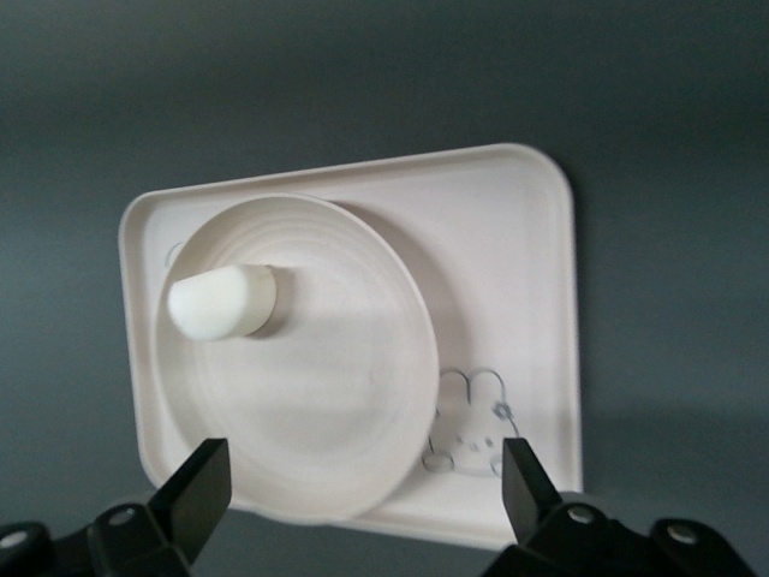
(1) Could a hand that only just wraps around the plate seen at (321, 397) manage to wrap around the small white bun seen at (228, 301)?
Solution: yes
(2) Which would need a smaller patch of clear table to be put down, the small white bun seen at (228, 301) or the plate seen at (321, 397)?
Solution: the small white bun
